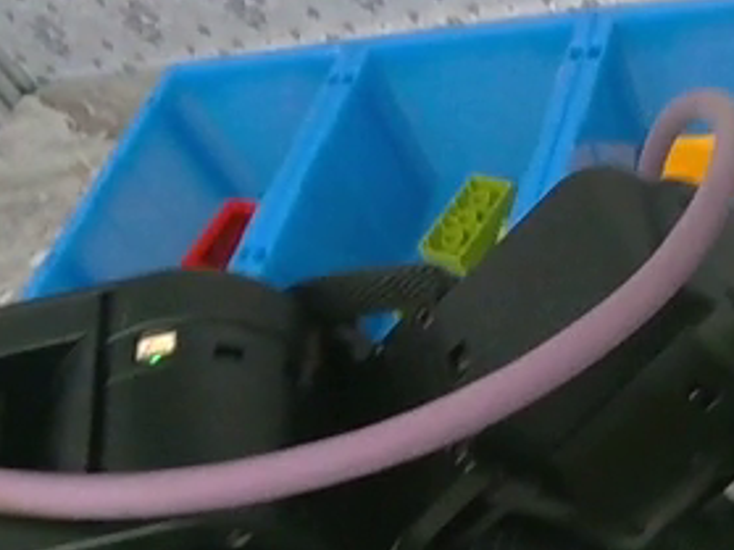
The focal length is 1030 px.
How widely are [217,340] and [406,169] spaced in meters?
0.456

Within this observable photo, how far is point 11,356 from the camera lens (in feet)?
0.708

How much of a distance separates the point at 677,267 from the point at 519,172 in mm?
479

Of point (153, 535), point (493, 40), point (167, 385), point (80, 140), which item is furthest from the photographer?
point (80, 140)

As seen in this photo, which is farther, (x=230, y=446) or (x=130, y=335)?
(x=130, y=335)

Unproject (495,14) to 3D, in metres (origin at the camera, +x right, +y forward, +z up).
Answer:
(0.103, 0.818, 0.205)

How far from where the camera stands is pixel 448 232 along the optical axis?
2.034ft

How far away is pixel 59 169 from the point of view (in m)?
0.924

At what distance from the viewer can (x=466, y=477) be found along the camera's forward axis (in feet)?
0.634

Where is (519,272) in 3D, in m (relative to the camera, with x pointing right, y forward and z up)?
(0.030, 0.202, 0.000)

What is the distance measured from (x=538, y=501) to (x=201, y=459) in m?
0.067

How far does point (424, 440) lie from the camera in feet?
0.574

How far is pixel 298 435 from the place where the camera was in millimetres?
205

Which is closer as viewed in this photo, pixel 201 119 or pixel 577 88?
pixel 577 88

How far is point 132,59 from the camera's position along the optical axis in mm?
1010

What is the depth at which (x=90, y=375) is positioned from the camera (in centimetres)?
20.8

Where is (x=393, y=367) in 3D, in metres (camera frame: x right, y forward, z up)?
(0.006, 0.229, -0.021)

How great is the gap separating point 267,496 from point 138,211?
51.9cm

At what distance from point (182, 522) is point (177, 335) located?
45 mm

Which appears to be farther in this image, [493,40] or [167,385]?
[493,40]

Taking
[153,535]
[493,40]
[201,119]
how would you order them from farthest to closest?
[201,119]
[493,40]
[153,535]

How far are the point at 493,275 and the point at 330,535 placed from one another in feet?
0.201

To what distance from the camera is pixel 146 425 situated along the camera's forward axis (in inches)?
7.76
